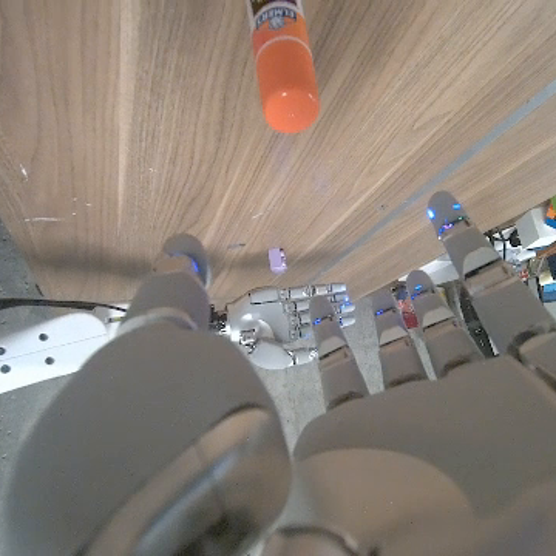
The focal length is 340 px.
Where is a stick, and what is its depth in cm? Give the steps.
Position in the image: (278, 62)
Edge pixels: (255, 69), (312, 61)
Span in pixels = sqrt((312 - 255)^2 + (69 - 61)^2) = 58 px
True span ≈ 2.5 cm
Depth = focal length * true span / span in pixels = 340 * 2.5 / 58 = 14.7 cm
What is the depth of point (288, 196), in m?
0.422
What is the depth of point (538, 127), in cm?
38.3
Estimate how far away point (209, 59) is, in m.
0.238
